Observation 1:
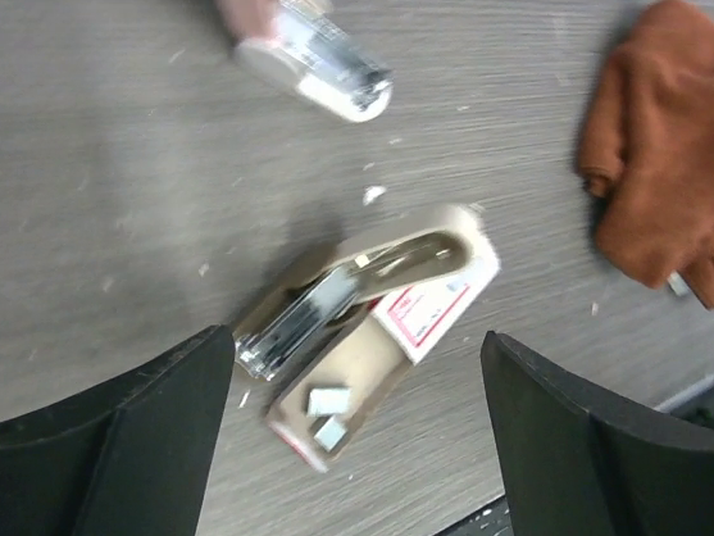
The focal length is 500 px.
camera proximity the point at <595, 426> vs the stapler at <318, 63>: the point at <595, 426>
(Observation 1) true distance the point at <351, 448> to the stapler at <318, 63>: 17.4cm
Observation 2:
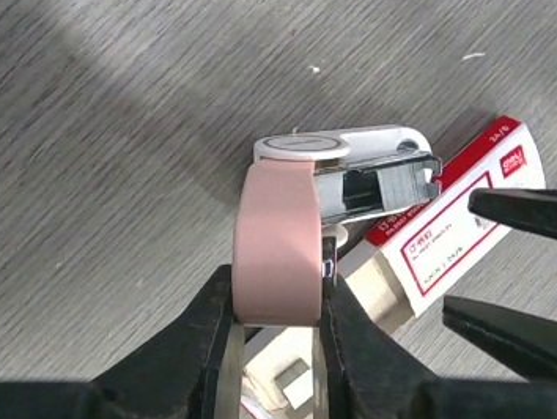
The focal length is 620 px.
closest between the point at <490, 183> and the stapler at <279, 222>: the stapler at <279, 222>
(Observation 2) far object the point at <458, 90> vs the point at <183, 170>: the point at <458, 90>
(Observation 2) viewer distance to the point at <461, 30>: 19.5cm
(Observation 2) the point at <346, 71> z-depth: 18.0cm
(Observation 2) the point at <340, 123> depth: 18.6cm
